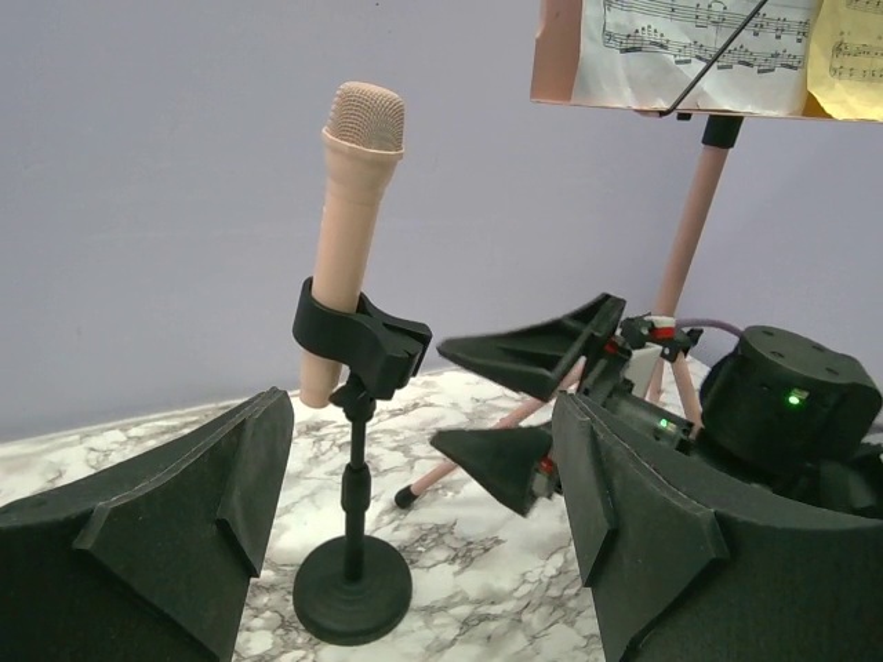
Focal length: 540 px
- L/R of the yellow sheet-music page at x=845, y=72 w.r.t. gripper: right
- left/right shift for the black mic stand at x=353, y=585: left: 3 in
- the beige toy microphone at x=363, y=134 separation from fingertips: 8 in
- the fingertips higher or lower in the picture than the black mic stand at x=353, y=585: higher
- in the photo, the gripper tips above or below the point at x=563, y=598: above
